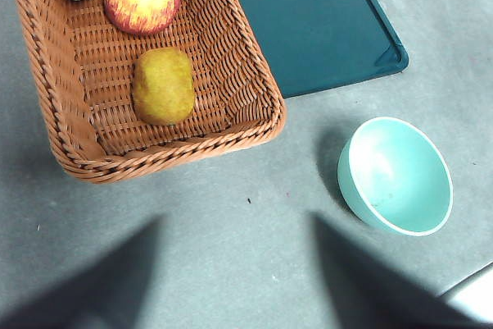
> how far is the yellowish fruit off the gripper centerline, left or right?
I'd say 64 millimeters to the left.
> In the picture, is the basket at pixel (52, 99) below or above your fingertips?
In the picture, the basket at pixel (52, 99) is above the fingertips.
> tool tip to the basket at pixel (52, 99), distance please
The gap is 210 millimeters.
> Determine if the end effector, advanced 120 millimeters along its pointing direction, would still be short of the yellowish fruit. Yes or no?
yes
